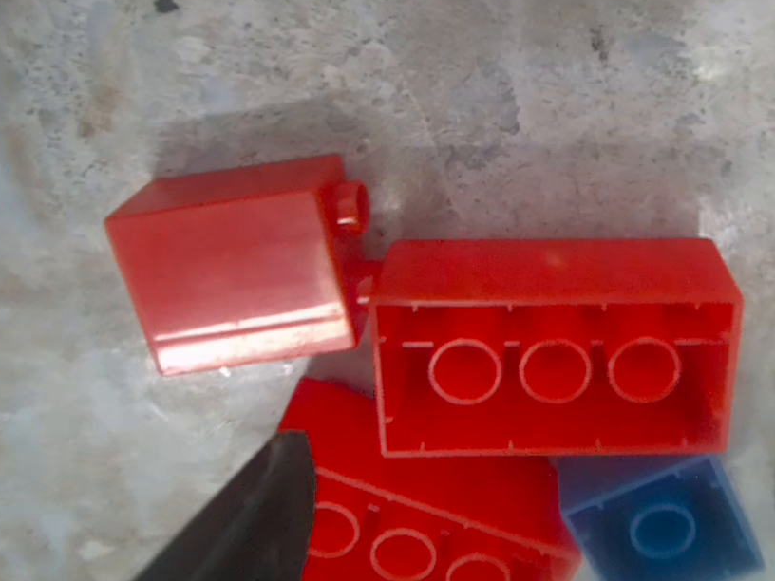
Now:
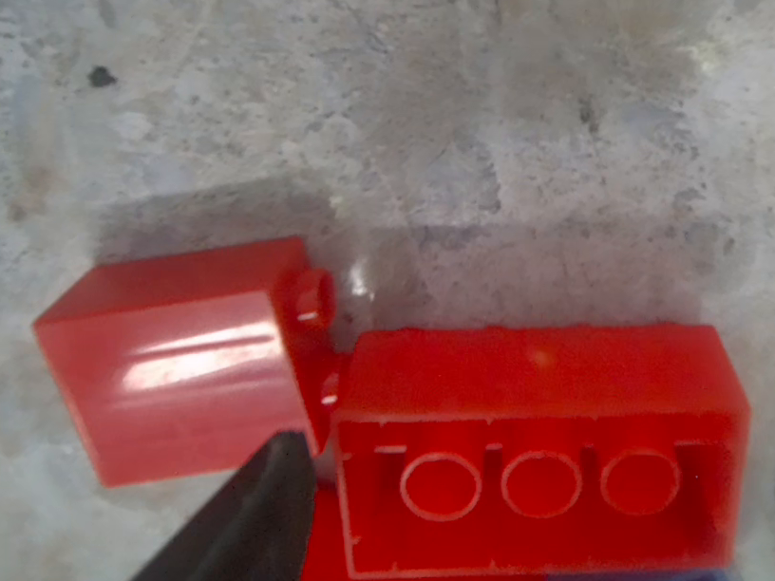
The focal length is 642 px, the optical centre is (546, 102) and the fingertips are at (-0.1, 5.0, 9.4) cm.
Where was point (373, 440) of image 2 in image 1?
[405, 327]
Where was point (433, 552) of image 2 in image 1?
[457, 433]
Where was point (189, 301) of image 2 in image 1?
[243, 200]
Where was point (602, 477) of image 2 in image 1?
[610, 365]
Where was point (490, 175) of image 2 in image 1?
[510, 98]
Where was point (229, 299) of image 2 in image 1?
[279, 198]
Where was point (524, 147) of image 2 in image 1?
[541, 73]
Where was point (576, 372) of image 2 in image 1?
[586, 269]
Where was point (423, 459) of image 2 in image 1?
[449, 345]
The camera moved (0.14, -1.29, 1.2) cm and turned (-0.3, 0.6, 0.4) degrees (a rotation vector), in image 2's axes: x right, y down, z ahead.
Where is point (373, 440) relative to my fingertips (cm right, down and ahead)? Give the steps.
Same point in image 1: (405, 327)
Lens distortion: small
With the camera's turn undone = (405, 327) rotated by (0.3, -0.6, -0.4) degrees = (400, 325)
Parallax in y = 325 − 440 = -115 px
Pixels from centre = 325 − 102 = 223 px
Depth = (focal length × move down − pixels from centre × move ahead) / parallax = (642 × (-1.29) − 223 × 1.2) / (-115) = (-828.18 − 267.6) / (-115) = -1095.78 / (-115) = 9.5 cm
Right of the camera ≈ -2.6 cm
Down from the camera ≈ 4.7 cm
Offset = (right, down, depth) − fingertips = (-2.6, 4.7, 9.5) − (-0.1, 5.0, 9.4) = (-2.5, -0.3, 0.1) cm
Between the fingers? maybe
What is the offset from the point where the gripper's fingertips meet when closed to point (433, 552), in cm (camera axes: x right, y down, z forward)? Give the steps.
Same point in image 1: (457, 433)
Lens distortion: small
With the camera's turn undone = (457, 433) rotated by (0.3, -0.6, -0.4) degrees = (453, 430)
Parallax in y = 430 − 552 = -122 px
Pixels from centre = 430 − 102 = 328 px
Depth = (focal length × move down − pixels from centre × move ahead) / parallax = (642 × (-1.29) − 328 × 1.2) / (-122) = (-828.18 − 393.6) / (-122) = -1221.78 / (-122) = 10.0 cm
Right of the camera ≈ -1.7 cm
Down from the camera ≈ 6.6 cm
Offset = (right, down, depth) − fingertips = (-1.7, 6.6, 10.0) − (-0.1, 5.0, 9.4) = (-1.6, 1.6, 0.6) cm
Between the fingers? maybe
